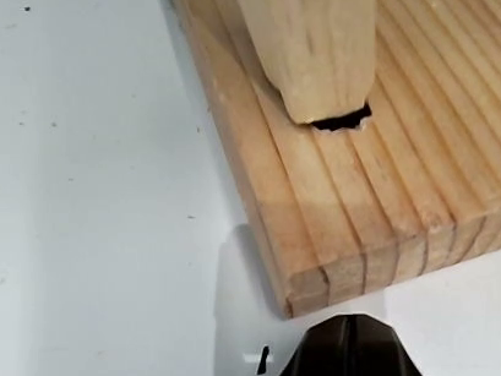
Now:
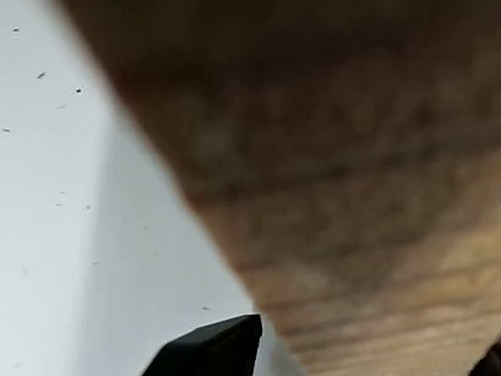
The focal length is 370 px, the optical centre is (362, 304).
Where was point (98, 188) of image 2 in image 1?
[64, 95]
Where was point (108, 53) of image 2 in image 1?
on the gripper
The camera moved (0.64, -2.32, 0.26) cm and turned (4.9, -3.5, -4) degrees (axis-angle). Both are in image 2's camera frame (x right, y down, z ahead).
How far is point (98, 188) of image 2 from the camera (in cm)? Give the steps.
Match in image 1: (64, 95)
Lens distortion: small
Corrected for the turn = (64, 95) rotated by (-4.9, 3.5, 4) degrees = (124, 125)
Disparity in y = 125 - 188 = -63 px
Pixels from centre = 125 - 304 = -179 px
Depth = (focal length * move down - pixels from centre * move ahead) / disparity = (370 * (-2.32) - (-179) * 0.26) / (-63) = (-858.4 - (-46.54)) / (-63) = -811.86 / (-63) = 12.9 cm
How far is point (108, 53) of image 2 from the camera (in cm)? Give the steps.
Match in image 1: it moves with the camera, so can't triangulate
Depth ~ 3.5 cm
